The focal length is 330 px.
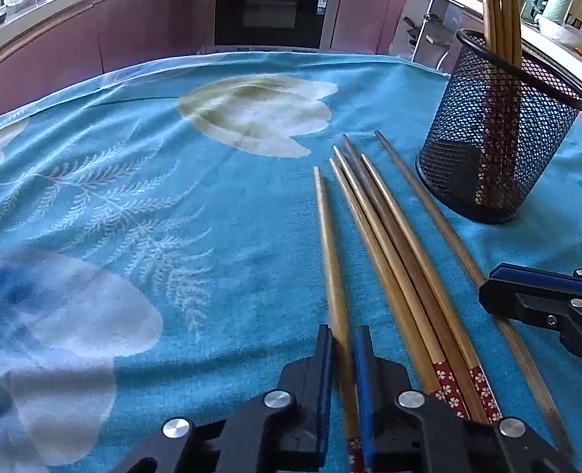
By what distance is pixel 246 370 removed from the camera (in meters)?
0.119

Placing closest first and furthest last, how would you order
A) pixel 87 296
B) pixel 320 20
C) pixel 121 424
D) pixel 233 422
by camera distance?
pixel 233 422 → pixel 121 424 → pixel 87 296 → pixel 320 20

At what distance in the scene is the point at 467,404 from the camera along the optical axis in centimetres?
10.4

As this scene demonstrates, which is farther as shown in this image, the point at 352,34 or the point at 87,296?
the point at 352,34

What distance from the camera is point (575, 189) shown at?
8.68 inches

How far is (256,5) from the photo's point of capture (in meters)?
1.811

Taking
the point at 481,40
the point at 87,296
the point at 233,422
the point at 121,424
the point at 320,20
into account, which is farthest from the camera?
the point at 320,20

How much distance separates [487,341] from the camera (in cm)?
12.8

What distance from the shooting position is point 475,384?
0.110 m

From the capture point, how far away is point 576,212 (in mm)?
198

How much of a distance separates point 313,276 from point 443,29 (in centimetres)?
160.9

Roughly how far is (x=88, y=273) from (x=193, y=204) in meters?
0.067

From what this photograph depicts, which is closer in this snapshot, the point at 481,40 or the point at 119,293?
the point at 119,293

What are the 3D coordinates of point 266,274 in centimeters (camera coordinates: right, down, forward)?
(-1.1, 1.7, 14.7)

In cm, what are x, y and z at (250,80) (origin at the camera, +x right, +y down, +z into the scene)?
(-3.9, -13.7, 26.7)

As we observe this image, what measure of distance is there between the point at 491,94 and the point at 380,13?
2.298 meters

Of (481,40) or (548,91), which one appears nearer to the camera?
(548,91)

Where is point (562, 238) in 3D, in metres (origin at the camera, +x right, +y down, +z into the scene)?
(0.192, -0.001, 0.176)

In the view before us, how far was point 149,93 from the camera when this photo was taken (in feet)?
0.804

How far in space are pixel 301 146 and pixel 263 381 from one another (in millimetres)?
149

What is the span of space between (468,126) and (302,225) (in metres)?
0.107

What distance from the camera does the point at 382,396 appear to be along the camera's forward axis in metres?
0.080

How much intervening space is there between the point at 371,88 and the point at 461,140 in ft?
0.464
